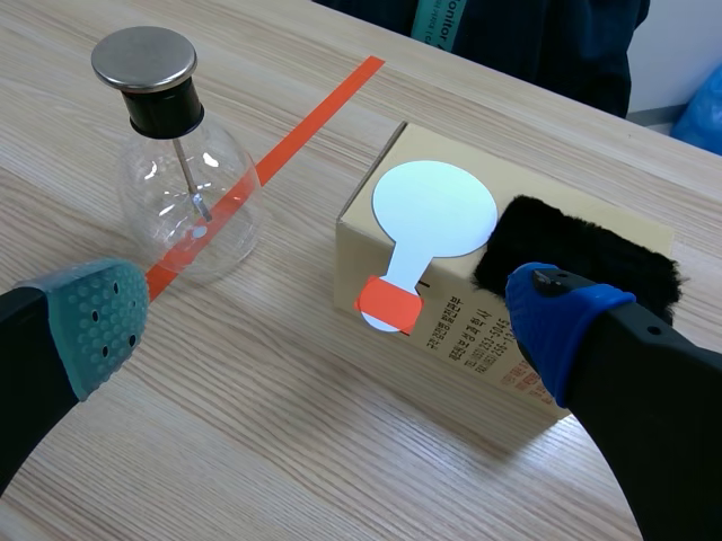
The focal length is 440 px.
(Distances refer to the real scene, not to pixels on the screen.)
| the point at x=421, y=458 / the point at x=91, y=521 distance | 19.3 cm |
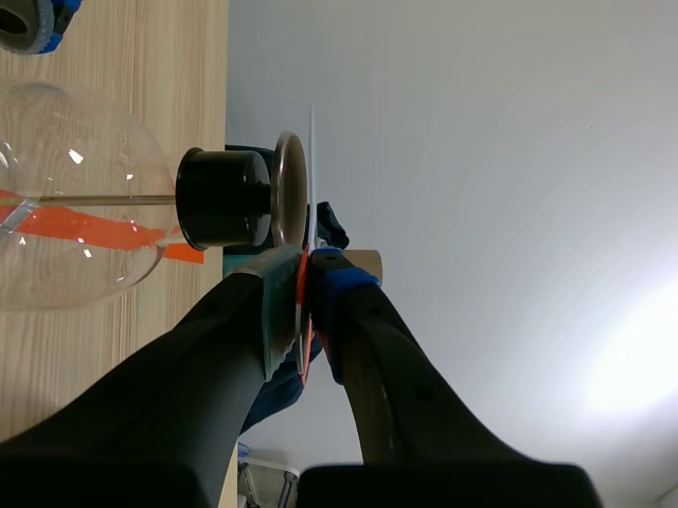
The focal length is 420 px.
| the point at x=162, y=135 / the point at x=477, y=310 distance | 114.2 cm |
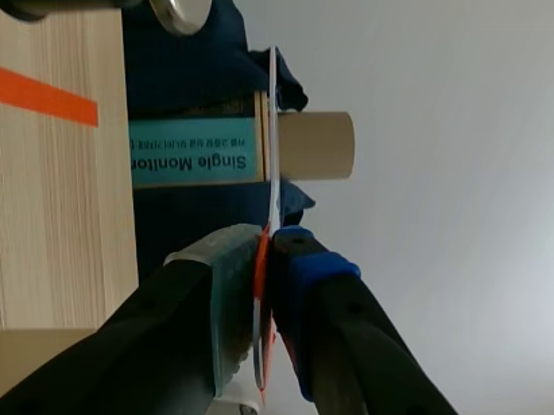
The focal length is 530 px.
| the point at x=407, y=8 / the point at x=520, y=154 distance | 43.2 cm |
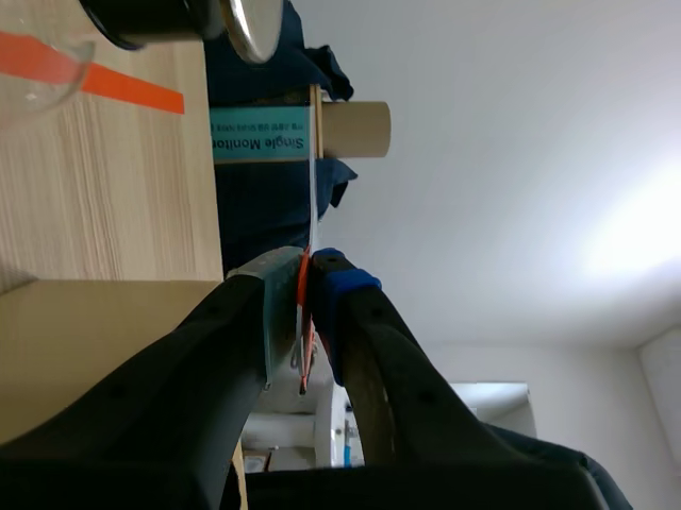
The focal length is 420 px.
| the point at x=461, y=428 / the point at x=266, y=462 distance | 223.1 cm |
